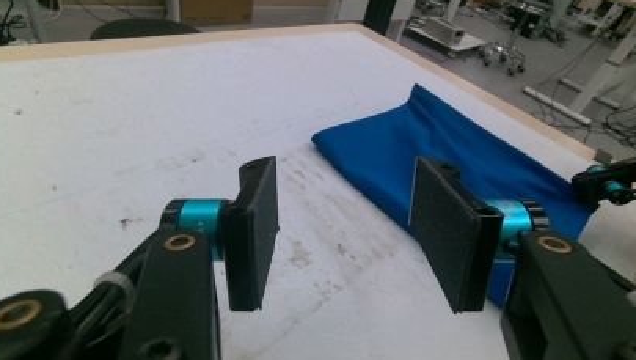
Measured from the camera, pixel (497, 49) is 2877mm away.
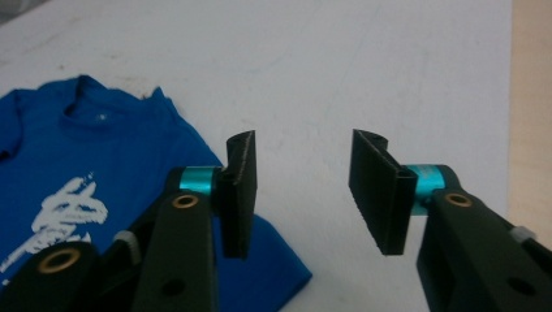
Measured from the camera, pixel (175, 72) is 311mm away.
